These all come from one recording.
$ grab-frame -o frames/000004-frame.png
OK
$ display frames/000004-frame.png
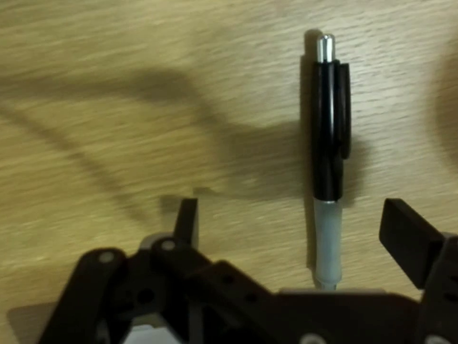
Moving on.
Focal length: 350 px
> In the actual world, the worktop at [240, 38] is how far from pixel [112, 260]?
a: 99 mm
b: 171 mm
a
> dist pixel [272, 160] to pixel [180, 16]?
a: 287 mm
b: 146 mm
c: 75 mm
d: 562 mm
c
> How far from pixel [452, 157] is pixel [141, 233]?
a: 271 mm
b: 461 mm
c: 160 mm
c
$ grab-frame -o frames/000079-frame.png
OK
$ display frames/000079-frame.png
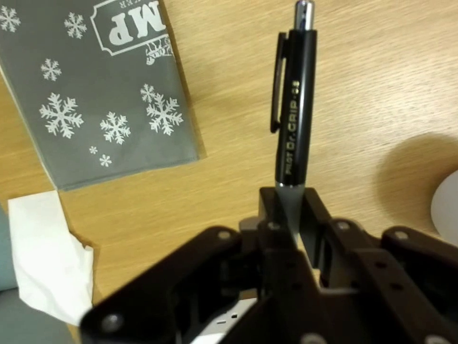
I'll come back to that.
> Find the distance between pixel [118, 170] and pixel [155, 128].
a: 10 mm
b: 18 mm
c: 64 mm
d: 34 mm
c
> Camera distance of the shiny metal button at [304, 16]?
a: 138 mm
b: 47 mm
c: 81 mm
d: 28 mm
a
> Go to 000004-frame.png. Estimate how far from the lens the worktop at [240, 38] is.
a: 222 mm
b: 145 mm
b
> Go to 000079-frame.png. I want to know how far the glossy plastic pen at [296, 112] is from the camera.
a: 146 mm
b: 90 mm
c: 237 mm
a
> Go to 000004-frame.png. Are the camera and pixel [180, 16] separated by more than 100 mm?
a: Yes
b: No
a
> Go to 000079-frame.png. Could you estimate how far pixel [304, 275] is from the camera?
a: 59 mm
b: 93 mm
b
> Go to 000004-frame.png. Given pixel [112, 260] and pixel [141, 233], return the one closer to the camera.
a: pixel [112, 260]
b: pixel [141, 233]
a
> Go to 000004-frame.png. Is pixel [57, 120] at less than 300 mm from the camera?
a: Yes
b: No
a
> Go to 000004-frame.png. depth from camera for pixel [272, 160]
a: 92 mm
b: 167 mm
b
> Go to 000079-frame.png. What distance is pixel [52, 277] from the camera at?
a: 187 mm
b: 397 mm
b
